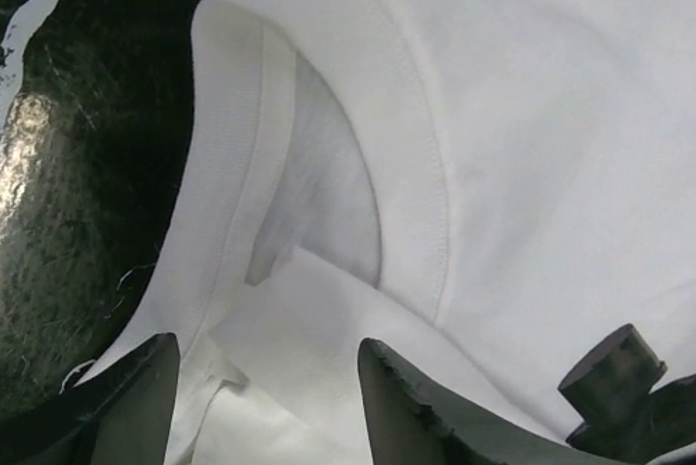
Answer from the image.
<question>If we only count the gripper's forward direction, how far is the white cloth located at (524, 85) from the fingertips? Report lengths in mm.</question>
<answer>Approx. 69 millimeters.</answer>
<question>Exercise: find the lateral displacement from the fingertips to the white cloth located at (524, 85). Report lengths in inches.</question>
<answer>Right: 3.0 inches.</answer>
